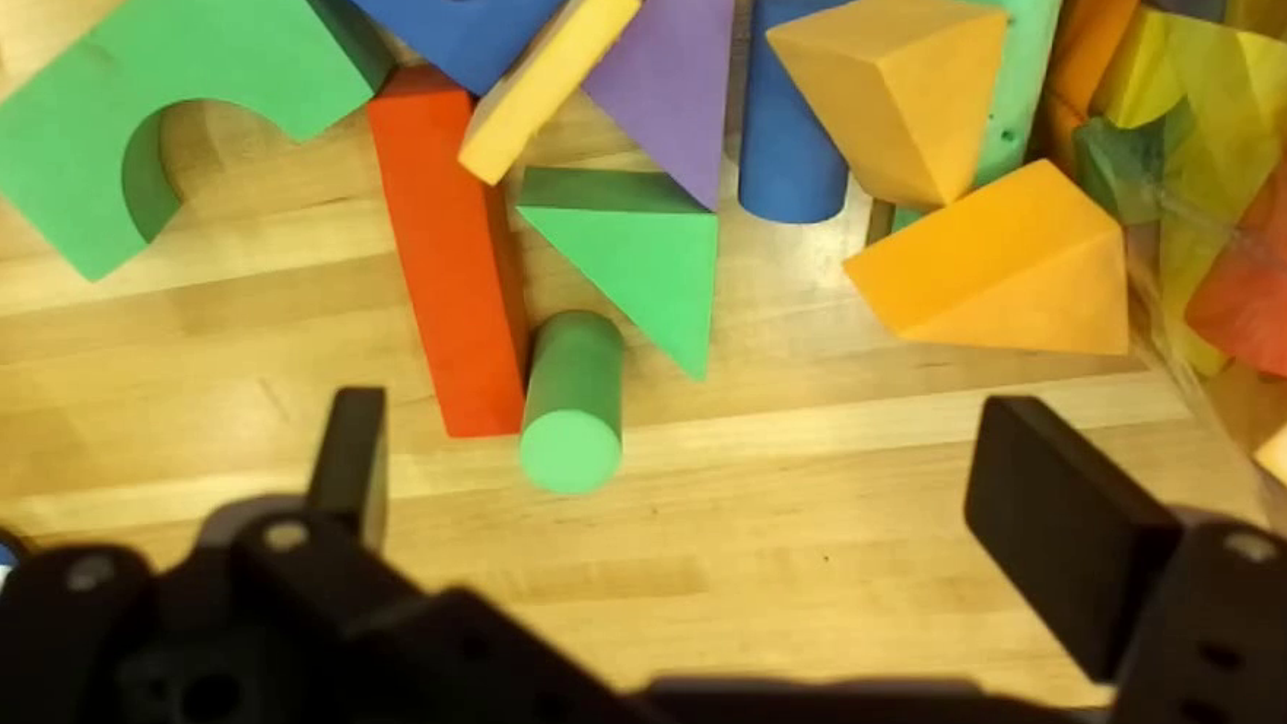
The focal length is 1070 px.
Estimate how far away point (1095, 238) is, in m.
0.31
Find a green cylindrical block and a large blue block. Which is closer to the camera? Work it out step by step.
Green cylindrical block: at (575, 389), depth: about 40.8 cm
Large blue block: at (795, 172), depth: about 35.4 cm
Comparison: 35.4 < 40.8
Answer: large blue block
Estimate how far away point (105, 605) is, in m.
0.10
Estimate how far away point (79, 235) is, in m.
0.42
